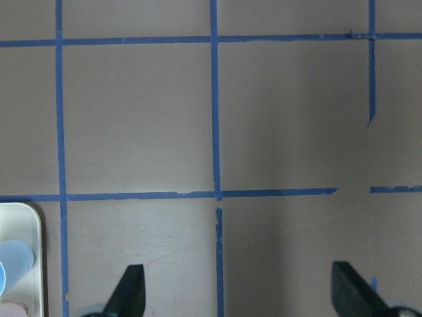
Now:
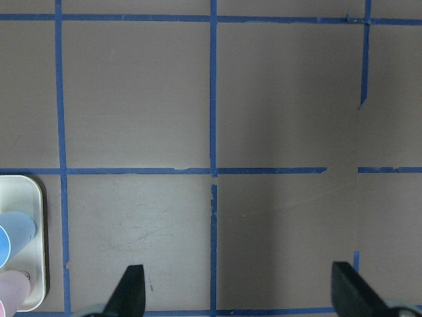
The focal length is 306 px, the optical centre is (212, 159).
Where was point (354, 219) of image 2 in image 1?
[369, 242]
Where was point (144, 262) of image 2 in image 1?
[147, 290]
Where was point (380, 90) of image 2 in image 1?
[390, 105]
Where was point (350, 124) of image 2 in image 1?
[359, 142]
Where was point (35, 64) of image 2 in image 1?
[35, 89]
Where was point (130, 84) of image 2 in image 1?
[131, 107]
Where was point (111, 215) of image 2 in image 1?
[111, 243]
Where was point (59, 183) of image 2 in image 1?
[58, 210]
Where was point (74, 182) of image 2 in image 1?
[74, 209]
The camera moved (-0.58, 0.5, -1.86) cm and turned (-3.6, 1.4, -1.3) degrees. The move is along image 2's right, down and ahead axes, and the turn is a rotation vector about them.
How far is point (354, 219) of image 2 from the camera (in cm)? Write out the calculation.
In image 1: (369, 242)
Lens distortion: small
Corrected for the turn = (369, 242) rotated by (3.6, -1.4, 1.3) degrees = (356, 224)
Parallax in y = 224 - 219 = 5 px, too small to triangulate
Estimated depth: about 50.8 cm
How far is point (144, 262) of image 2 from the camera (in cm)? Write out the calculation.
In image 1: (147, 290)
Lens distortion: small
Corrected for the turn = (147, 290) rotated by (3.6, -1.4, 1.3) degrees = (138, 267)
Parallax in x = 138 - 144 = -6 px, too small to triangulate
Estimated depth: about 50.2 cm
